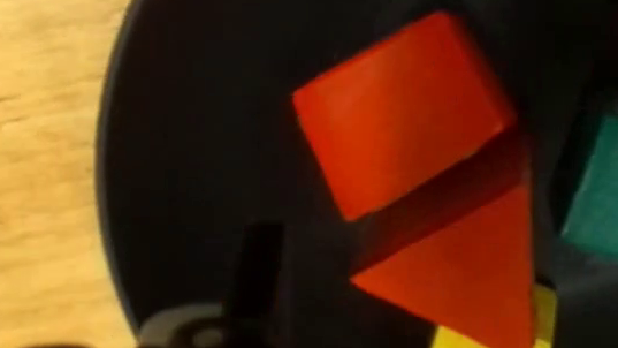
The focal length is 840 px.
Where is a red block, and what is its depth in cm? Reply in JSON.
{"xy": [403, 111], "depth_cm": 17.9}
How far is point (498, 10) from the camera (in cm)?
20.4
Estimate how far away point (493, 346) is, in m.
0.194
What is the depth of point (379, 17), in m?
0.206
